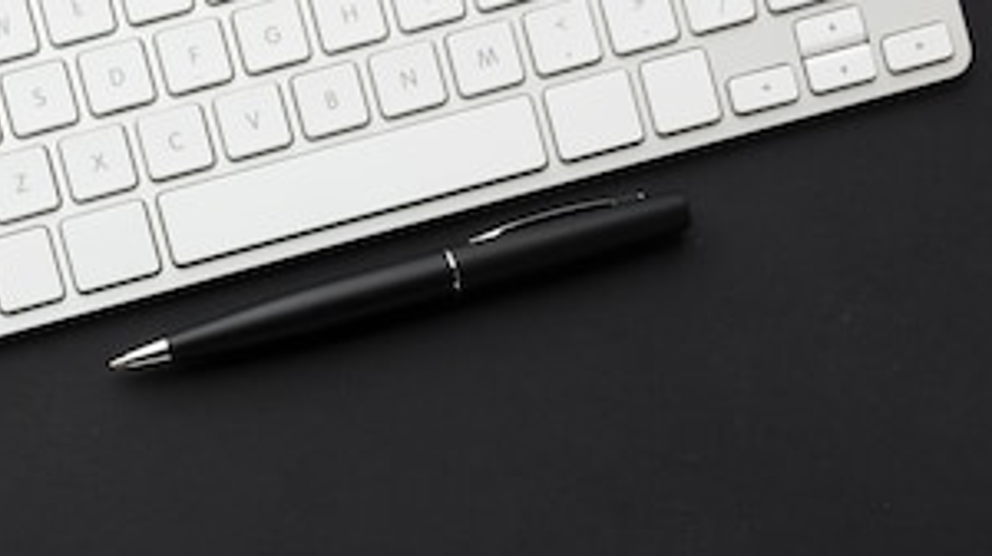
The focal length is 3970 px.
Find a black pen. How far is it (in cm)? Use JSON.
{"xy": [431, 279], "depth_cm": 92.7}
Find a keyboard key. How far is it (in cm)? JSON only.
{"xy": [352, 180], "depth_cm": 92.7}
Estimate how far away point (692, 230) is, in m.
0.94
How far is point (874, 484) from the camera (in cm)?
94.1
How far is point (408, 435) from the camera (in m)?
0.94
